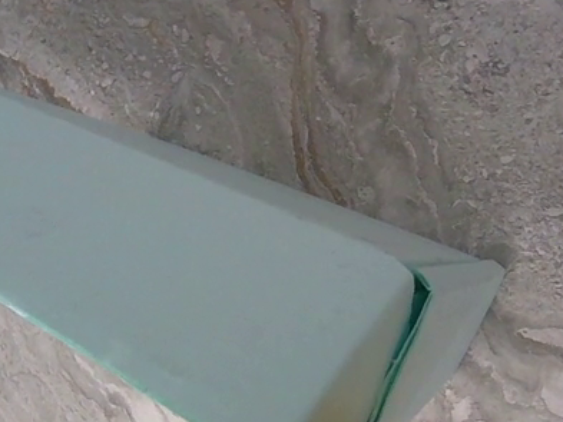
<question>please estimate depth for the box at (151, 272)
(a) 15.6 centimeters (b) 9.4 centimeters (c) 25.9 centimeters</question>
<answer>(b)</answer>
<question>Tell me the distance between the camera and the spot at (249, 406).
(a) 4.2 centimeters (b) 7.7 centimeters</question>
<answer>(b)</answer>
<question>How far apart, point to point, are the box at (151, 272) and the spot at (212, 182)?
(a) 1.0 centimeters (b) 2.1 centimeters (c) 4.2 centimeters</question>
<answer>(b)</answer>
